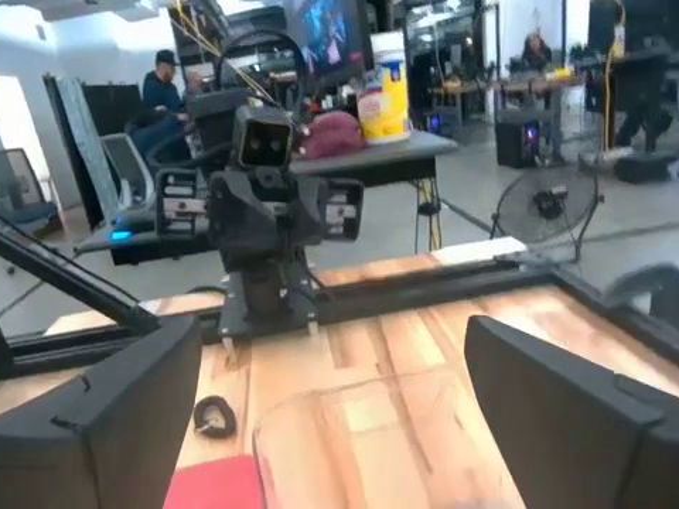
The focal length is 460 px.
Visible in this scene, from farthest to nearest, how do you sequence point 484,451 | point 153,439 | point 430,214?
1. point 430,214
2. point 484,451
3. point 153,439

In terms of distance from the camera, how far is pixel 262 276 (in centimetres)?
55.3

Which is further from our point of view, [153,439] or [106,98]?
[106,98]

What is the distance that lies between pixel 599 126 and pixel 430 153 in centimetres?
409.1

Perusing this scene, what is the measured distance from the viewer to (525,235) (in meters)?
2.652

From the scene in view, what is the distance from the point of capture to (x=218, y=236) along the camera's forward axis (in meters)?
0.366

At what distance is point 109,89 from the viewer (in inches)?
192.57

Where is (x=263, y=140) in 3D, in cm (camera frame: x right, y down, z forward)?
(-6.6, -9.8, 39.0)

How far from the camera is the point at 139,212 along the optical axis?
0.936 meters

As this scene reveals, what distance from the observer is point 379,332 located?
0.544 metres

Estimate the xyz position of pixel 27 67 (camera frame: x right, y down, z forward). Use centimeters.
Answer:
(-327.2, -197.2, 443.5)

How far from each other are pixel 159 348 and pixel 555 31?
5.507 metres

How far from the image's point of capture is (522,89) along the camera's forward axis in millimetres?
4557

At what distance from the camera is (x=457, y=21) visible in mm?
4865

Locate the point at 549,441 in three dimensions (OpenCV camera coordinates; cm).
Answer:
(3.5, 3.2, 8.0)

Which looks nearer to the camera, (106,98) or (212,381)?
(212,381)

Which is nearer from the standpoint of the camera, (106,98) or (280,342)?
(280,342)

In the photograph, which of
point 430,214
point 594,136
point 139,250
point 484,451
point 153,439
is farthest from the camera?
point 594,136

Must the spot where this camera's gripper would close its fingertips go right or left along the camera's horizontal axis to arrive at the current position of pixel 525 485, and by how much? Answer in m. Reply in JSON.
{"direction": "right", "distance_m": 0.035}

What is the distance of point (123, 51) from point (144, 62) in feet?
0.797

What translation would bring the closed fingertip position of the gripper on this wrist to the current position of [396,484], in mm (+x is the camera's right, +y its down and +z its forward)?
(42, 151, 230)

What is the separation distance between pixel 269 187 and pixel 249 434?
223mm

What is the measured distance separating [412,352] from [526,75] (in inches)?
187.01

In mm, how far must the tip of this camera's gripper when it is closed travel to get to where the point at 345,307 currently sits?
479

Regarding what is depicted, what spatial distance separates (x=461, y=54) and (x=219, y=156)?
5.148 m

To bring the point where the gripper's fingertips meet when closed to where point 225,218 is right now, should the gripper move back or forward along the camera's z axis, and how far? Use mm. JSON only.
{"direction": "forward", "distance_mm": 249}

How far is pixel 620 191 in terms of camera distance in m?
3.671
